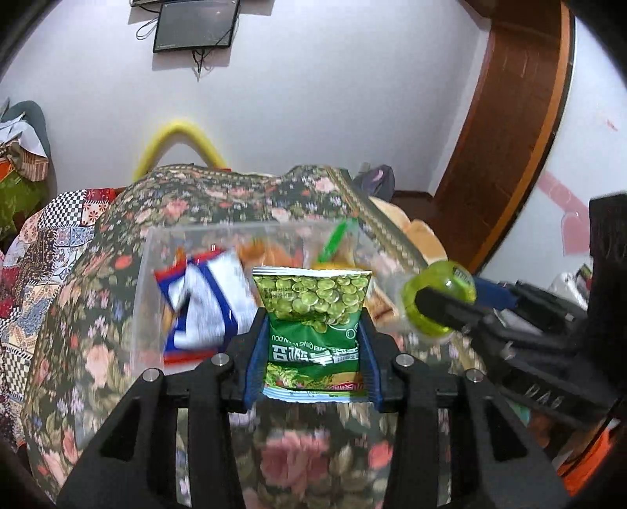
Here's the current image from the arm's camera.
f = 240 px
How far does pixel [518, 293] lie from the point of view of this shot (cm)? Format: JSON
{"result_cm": 12.4}
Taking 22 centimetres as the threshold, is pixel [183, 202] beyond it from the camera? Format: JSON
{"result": true}
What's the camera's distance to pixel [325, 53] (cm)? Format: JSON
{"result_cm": 100.1}
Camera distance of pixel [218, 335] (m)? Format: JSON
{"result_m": 0.146}
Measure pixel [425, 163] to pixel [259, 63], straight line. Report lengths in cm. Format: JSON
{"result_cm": 158.4}
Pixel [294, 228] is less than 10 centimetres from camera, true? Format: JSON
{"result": false}
